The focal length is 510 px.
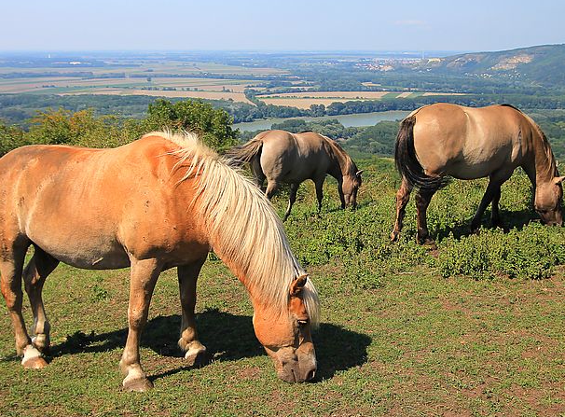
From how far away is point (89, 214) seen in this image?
4865 mm

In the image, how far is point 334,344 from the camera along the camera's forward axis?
18.7 ft

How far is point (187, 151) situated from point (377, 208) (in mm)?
7061

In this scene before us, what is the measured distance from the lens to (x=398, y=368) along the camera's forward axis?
16.8 ft

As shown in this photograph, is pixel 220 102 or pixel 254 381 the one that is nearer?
pixel 254 381

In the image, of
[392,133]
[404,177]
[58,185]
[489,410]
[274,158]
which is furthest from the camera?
[392,133]

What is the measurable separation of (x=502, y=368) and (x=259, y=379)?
2350 millimetres

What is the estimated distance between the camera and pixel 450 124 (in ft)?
27.2

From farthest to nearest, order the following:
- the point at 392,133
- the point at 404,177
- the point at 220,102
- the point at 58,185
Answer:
the point at 220,102 → the point at 392,133 → the point at 404,177 → the point at 58,185

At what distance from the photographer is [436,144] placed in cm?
833

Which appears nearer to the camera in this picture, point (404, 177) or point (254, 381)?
point (254, 381)

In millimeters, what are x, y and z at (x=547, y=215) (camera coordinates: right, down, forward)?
(4804, 115, 9152)

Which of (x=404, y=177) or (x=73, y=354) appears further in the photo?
(x=404, y=177)

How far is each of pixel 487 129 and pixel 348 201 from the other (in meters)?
6.04

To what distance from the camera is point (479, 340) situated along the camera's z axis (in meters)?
5.59

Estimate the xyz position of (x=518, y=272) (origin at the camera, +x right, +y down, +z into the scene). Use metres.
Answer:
(3.38, 0.92, 7.25)

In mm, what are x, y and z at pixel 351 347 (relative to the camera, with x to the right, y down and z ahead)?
(751, 1517, 5619)

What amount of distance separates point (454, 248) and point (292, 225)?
3.73 metres

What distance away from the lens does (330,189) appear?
1935 centimetres

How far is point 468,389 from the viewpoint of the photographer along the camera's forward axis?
4632mm

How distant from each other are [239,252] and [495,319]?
3401 mm

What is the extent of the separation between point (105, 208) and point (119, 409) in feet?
5.86

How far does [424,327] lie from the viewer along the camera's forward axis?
600 cm
